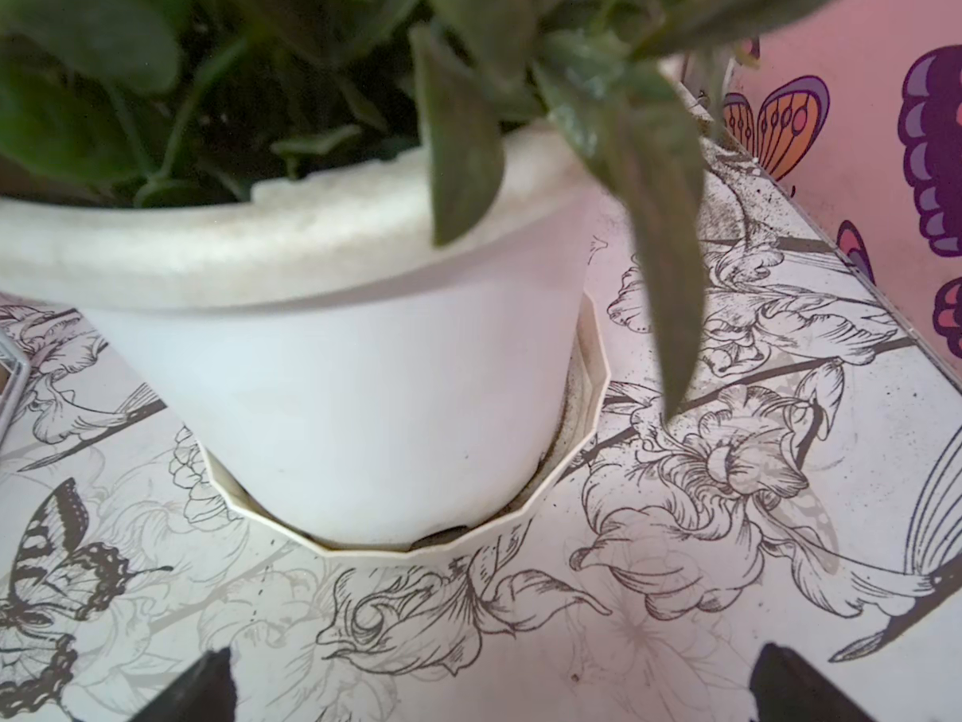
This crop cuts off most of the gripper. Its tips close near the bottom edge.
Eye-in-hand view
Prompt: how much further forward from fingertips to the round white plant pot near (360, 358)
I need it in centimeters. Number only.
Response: 2.7

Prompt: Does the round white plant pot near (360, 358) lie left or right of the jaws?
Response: left

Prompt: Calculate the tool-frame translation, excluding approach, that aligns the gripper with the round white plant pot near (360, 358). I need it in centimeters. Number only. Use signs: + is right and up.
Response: (-2.5, 4.7)

